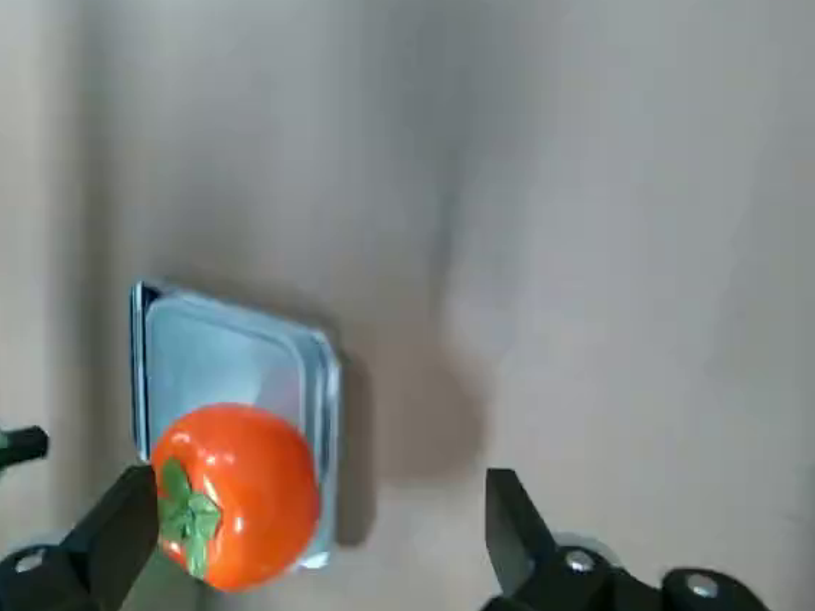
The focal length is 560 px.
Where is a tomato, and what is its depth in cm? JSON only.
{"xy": [232, 466], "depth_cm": 24.7}
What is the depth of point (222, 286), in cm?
37.9
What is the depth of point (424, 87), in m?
0.268
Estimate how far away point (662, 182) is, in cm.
21.2
